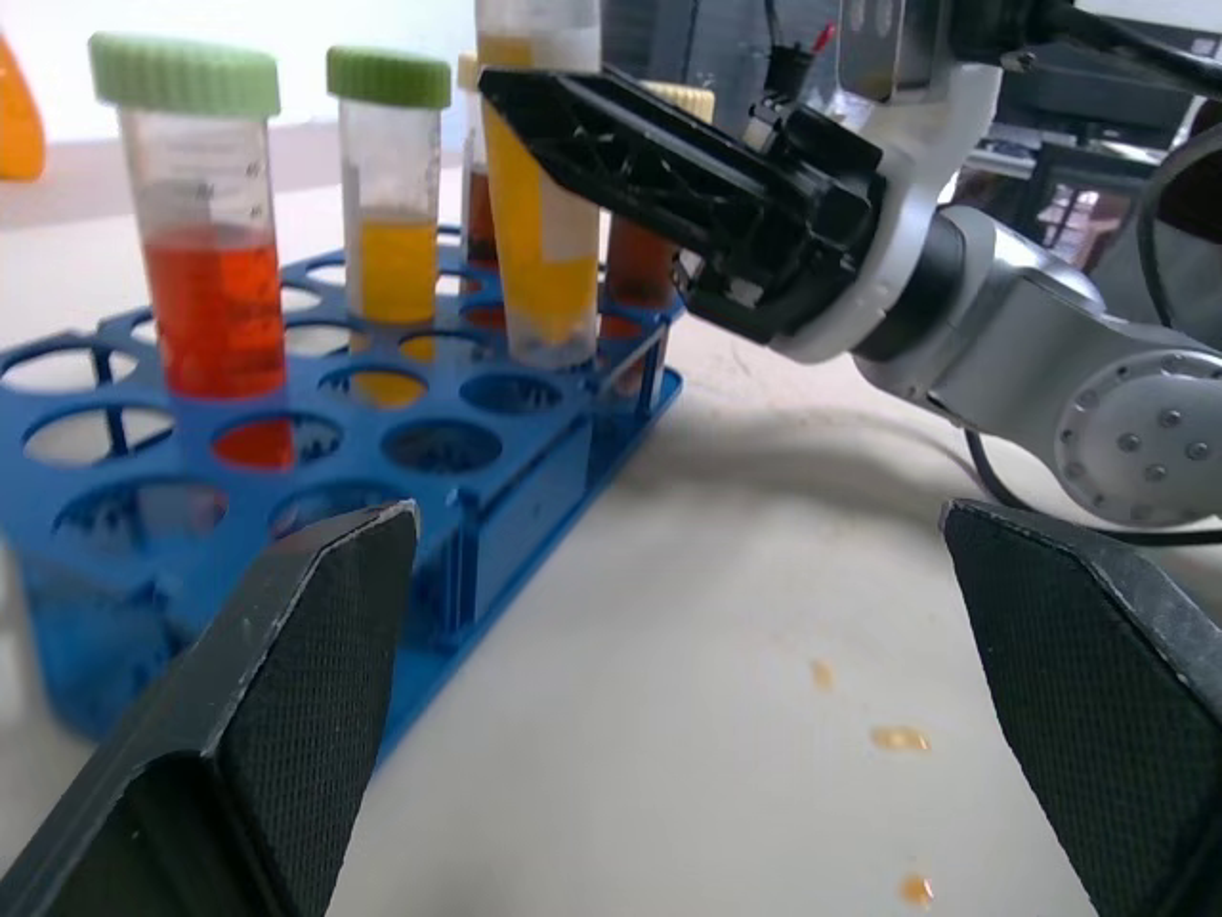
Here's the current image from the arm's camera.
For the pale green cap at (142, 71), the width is 1.5 cm.
